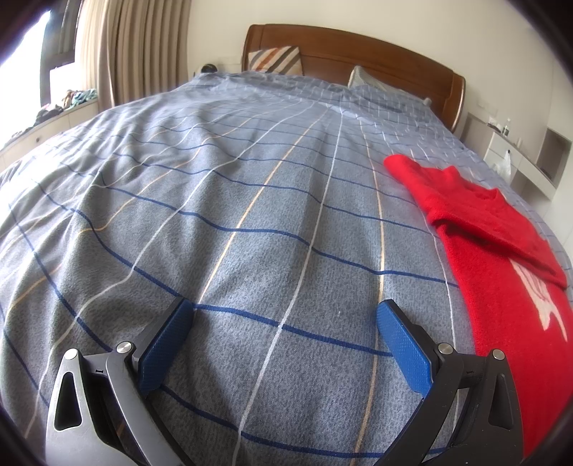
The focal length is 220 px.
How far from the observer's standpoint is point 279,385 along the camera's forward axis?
0.226ft

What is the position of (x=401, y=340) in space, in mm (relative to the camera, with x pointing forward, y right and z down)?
(73, 48, 41)

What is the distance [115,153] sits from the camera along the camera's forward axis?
0.645ft

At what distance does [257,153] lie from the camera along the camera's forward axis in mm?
224

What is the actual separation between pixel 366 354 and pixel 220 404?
0.063m

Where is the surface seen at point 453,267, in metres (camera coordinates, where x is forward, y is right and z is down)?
(0.122, 0.121, 0.021)

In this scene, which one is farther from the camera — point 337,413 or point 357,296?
point 357,296

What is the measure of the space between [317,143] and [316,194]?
0.428ft

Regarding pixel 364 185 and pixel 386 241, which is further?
pixel 364 185

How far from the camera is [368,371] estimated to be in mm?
74

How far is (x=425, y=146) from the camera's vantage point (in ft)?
1.440

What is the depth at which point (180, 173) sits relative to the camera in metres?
0.179

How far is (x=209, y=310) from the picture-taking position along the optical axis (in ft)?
0.296

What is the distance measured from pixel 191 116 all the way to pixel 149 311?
329 mm

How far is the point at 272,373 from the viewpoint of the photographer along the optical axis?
0.237 ft

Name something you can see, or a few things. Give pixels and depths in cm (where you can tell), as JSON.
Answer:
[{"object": "red knitted sweater", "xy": [501, 280]}, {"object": "wooden headboard", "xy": [358, 54], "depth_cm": 113.9}, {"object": "blue-grey checked cover", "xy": [233, 215], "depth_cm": 13.9}]

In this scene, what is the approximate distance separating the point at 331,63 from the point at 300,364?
5.895 feet

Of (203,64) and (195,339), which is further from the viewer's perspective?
(203,64)
